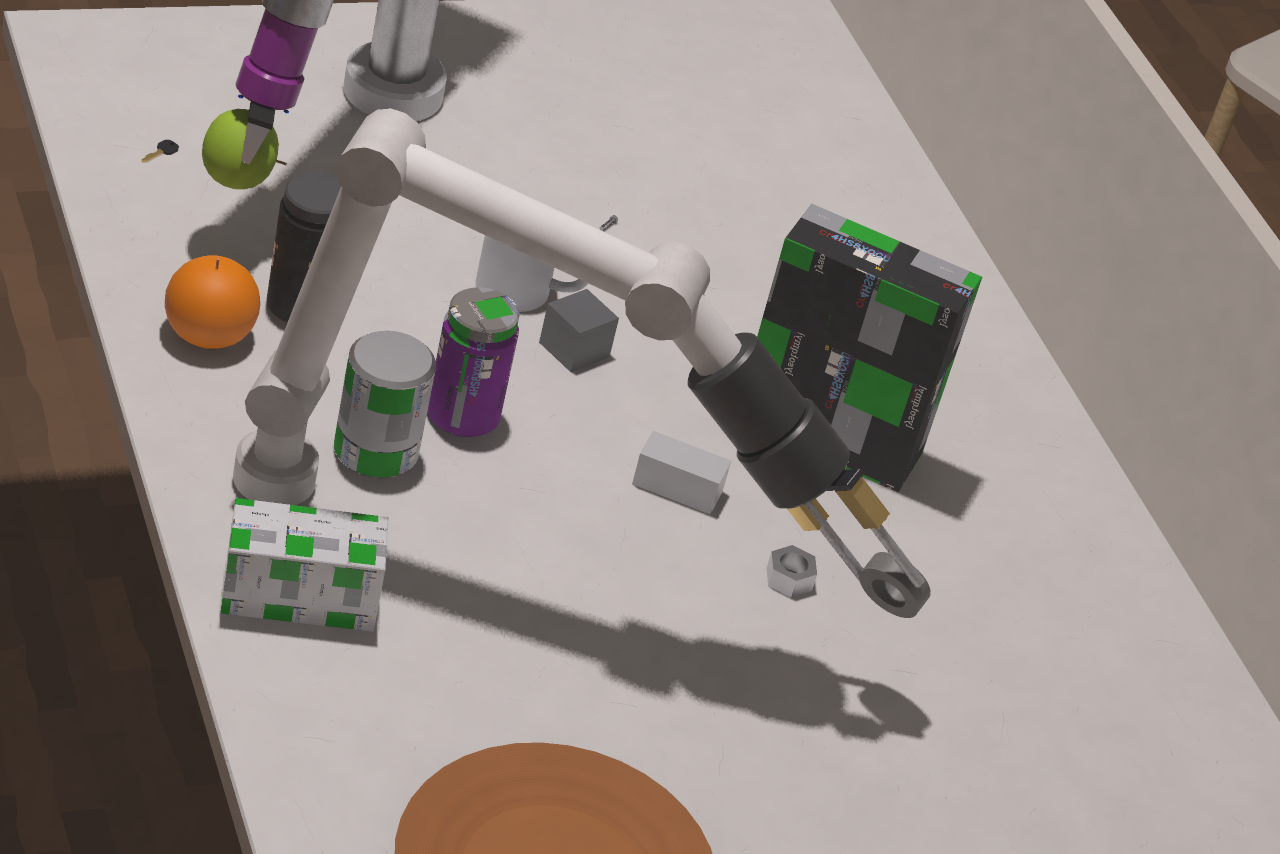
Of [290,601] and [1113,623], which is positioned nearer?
[290,601]

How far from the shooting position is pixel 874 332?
2.60 m

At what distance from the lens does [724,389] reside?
2.31m

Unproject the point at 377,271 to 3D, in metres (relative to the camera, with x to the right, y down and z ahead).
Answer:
(-0.243, -0.144, 2.779)

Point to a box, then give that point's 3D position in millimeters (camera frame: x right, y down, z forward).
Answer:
(867, 335), at (197, -79, 2603)

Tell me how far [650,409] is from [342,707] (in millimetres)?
484

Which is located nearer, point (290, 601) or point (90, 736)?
point (290, 601)

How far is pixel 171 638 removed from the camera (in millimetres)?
3400

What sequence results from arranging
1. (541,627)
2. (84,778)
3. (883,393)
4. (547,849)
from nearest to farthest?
(547,849) < (541,627) < (883,393) < (84,778)

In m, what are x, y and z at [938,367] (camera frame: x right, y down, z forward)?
(0.258, -0.051, 2.590)

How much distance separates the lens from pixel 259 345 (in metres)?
2.67

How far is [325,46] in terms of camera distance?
3034mm

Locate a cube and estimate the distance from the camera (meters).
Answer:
[578,330], 2.696 meters

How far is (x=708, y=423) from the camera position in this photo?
2707 millimetres

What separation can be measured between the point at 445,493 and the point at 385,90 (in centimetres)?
53.9

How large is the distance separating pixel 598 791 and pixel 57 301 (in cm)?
168.4

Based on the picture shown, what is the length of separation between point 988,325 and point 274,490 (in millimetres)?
770

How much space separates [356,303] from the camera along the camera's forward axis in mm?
2739

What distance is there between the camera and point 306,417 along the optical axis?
2449 mm
